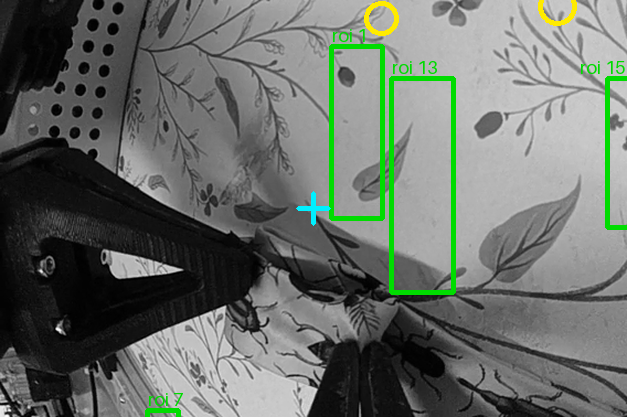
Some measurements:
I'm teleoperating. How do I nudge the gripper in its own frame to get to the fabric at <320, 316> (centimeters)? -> 1.1 to the left, 1.0 up, 0.7 forward
